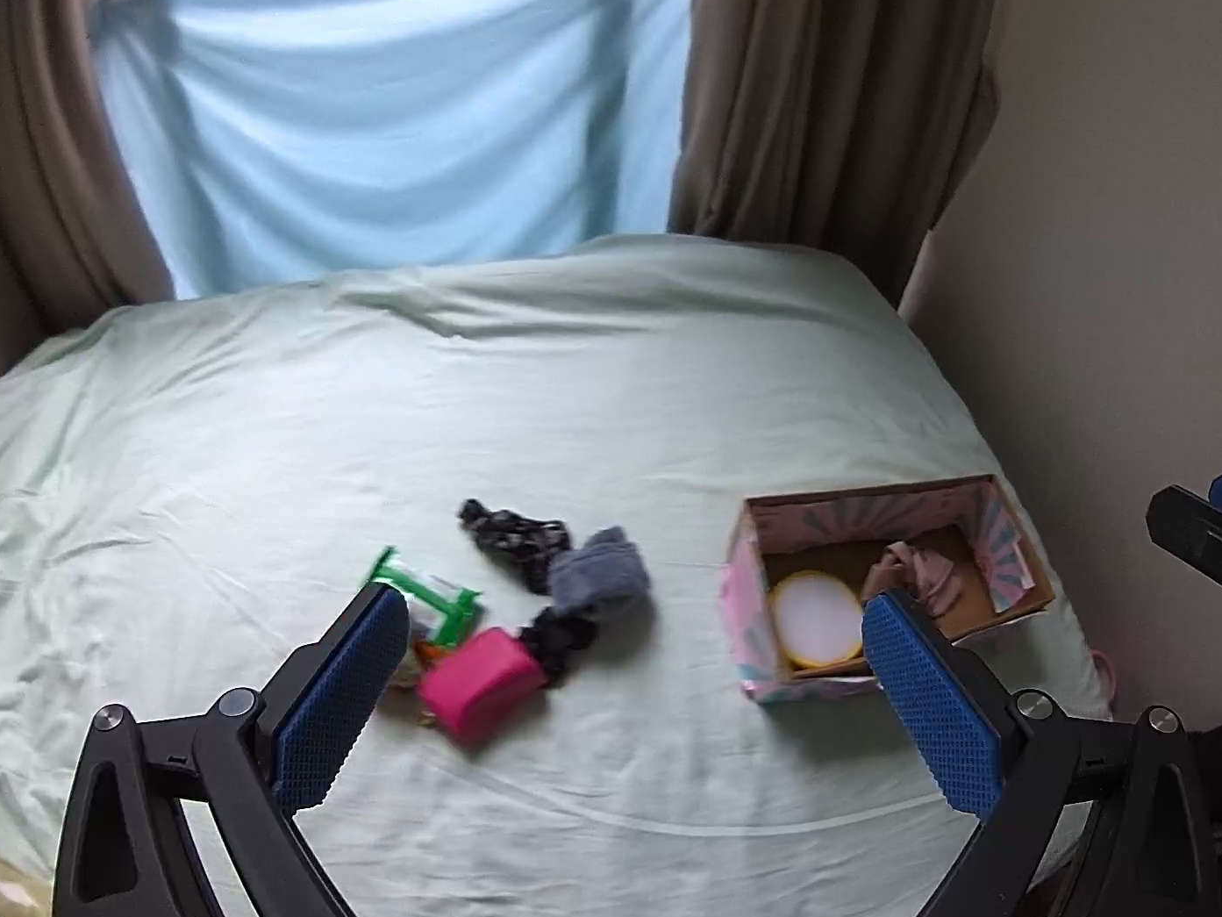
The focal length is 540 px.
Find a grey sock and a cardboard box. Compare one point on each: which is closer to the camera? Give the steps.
Grey sock: at (600, 577), depth ≈ 48.5 cm
Cardboard box: at (966, 518), depth ≈ 55.7 cm
Compare the depths: 48.5 < 55.7
Answer: grey sock
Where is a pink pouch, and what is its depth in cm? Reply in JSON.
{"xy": [488, 676], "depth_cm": 43.2}
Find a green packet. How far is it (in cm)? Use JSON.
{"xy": [444, 609], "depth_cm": 49.5}
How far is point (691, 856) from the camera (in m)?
0.355
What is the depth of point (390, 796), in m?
0.370
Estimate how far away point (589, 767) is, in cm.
41.6
